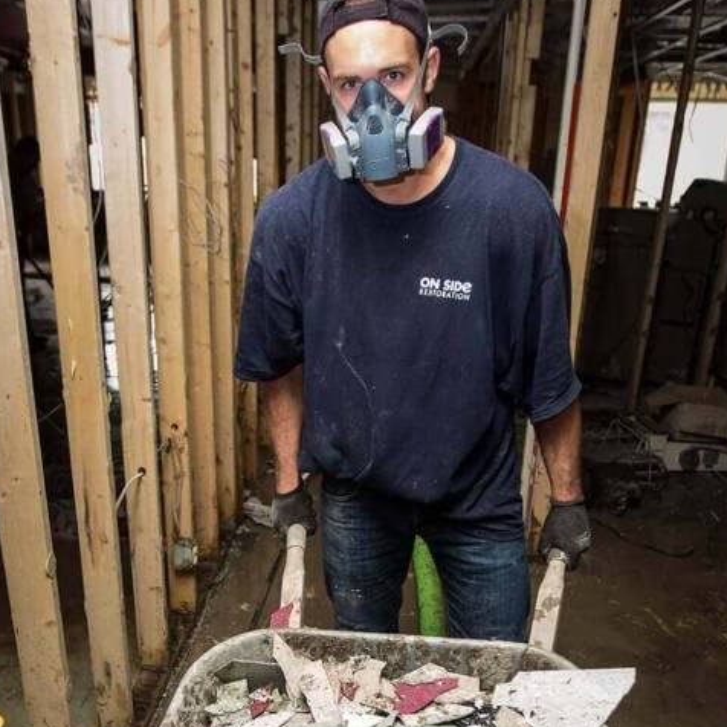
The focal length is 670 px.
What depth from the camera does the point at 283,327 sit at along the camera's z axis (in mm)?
1435

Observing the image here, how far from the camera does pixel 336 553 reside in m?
1.54

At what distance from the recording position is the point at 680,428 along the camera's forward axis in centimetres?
397

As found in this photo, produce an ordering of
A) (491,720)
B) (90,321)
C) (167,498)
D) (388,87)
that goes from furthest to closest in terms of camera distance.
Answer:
(167,498) > (90,321) > (388,87) > (491,720)

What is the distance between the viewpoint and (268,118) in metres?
3.19

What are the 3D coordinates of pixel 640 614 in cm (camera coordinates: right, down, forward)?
(112, 102, 263)

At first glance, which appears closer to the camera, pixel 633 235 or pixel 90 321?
pixel 90 321

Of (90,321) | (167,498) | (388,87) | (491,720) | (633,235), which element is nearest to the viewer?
(491,720)

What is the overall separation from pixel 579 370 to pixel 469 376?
4309mm

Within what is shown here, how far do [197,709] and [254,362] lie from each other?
0.72 meters

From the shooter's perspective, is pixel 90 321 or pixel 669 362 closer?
pixel 90 321

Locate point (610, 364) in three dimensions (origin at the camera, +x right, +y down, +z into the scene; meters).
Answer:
(2.02, 0.02, 5.49)

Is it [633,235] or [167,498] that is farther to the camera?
[633,235]

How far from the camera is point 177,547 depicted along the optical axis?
2307mm

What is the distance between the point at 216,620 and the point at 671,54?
8740 mm

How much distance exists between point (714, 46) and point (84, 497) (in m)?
8.82

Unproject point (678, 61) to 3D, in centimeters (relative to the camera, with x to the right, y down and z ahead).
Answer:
(416, -395, 917)

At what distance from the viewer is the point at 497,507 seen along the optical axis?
142 centimetres

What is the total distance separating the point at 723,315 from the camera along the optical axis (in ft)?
16.6

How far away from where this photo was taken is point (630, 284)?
207 inches

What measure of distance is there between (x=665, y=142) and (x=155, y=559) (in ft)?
37.6

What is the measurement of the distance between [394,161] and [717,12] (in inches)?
266

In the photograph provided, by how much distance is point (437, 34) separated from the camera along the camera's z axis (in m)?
1.31
